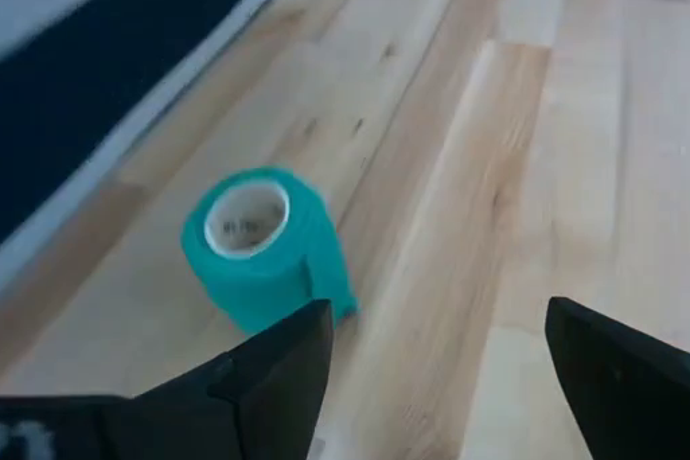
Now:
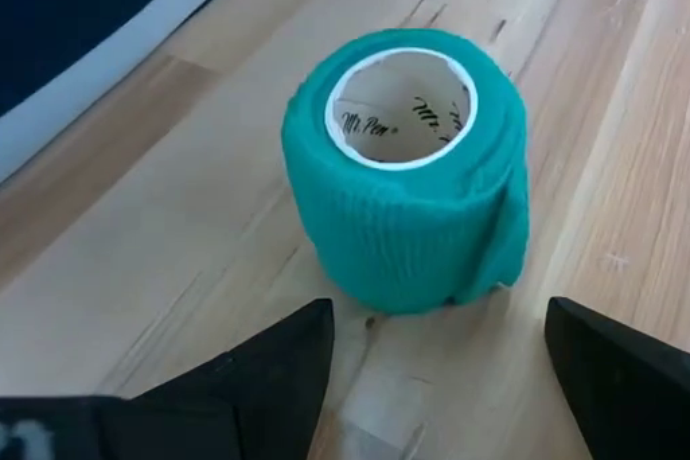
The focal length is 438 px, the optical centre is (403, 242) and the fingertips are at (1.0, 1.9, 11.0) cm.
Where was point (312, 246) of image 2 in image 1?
[224, 311]
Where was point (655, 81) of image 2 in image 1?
[465, 152]
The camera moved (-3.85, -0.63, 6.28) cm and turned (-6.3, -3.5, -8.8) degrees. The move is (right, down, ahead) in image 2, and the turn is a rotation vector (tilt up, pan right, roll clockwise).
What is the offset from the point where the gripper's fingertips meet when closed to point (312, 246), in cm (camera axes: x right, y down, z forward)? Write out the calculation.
Same point in image 1: (224, 311)
Lens distortion: small
With the camera's turn undone = (224, 311) rotated by (6.3, 3.5, 8.8) degrees = (251, 236)
Disparity in x = 251 - 312 = -61 px
Pixels from centre = 251 - 403 = -152 px
Depth = (focal length * move right - pixels from centre * move ahead) / disparity = (438 * (-3.85) - (-152) * 6.28) / (-61) = (-1686.3 - (-954.56)) / (-61) = -731.74 / (-61) = 12.0 cm
Right of the camera = (x - centre x) * depth / focal length = (312 - 403) * 12.0 / 438 = -2.5 cm
Down from the camera = (y - centre y) * depth / focal length = (246 - 242) * 12.0 / 438 = 0.1 cm
Offset = (right, down, depth) - fingertips = (-2.5, 0.1, 12.0) - (1.0, 1.9, 11.0) = (-3.5, -1.8, 1.0) cm
Between the fingers? no
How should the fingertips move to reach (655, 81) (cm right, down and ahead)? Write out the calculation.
Same point in image 1: (465, 152)
Lens distortion: small
With the camera's turn undone = (465, 152) rotated by (6.3, 3.5, 8.8) degrees = (512, 112)
Disparity in x = 512 - 655 = -143 px
Pixels from centre = 512 - 403 = 109 px
Depth = (focal length * move right - pixels from centre * move ahead) / disparity = (438 * (-3.85) - 109 * 6.28) / (-143) = (-1686.3 - 684.52) / (-143) = -2370.82 / (-143) = 16.6 cm
Right of the camera ~ 9.7 cm
Down from the camera ~ -6.2 cm
Offset = (right, down, depth) - fingertips = (9.7, -6.2, 16.6) - (1.0, 1.9, 11.0) = (8.7, -8.1, 5.6) cm
Between the fingers? no
